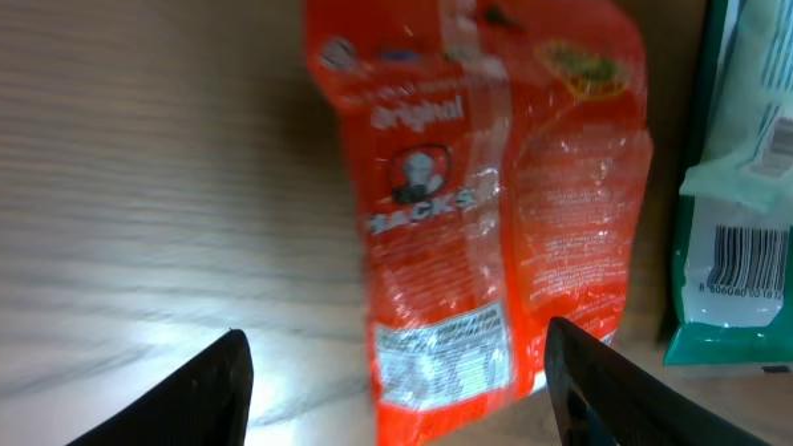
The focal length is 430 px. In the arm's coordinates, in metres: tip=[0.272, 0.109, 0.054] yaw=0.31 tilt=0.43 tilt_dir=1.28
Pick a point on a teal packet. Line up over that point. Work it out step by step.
Teal packet: pixel (744, 267)
Going straight down, the gripper lands at: (342, 285)
Gap right in the image: about 0.177 m
Gap up in the image: about 0.001 m
Image right, in the arm's axes = (cos(yaw), sin(yaw)) = (cos(0.31), sin(0.31)) = (0.952, 0.305)
Image up, in the arm's axes = (-sin(yaw), cos(yaw)) = (-0.305, 0.952)
Move = gap right * image right + gap up * image up = 0.177 * (0.952, 0.305) + 0.001 * (-0.305, 0.952) = (0.168, 0.055) m
Goal = tip + move = (0.272, 0.109) + (0.168, 0.055) = (0.440, 0.164) m
Distance to move = sqrt(0.168^2 + 0.055^2) = 0.177 m
Lined up already (within 0.02 m)? 0.177 >= 0.02, so no
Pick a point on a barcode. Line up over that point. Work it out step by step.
Barcode: pixel (783, 149)
Going straight down, the gripper lands at: (342, 285)
Gap right in the image: about 0.164 m
Gap up in the image: about 0.053 m
Image right, in the arm's axes = (cos(yaw), sin(yaw)) = (cos(0.31), sin(0.31)) = (0.952, 0.305)
Image up, in the arm's axes = (-sin(yaw), cos(yaw)) = (-0.305, 0.952)
Move = gap right * image right + gap up * image up = 0.164 * (0.952, 0.305) + 0.053 * (-0.305, 0.952) = (0.140, 0.100) m
Goal = tip + move = (0.272, 0.109) + (0.140, 0.100) = (0.412, 0.209) m
Distance to move = sqrt(0.140^2 + 0.100^2) = 0.172 m
Lined up already (within 0.02 m)? 0.172 >= 0.02, so no
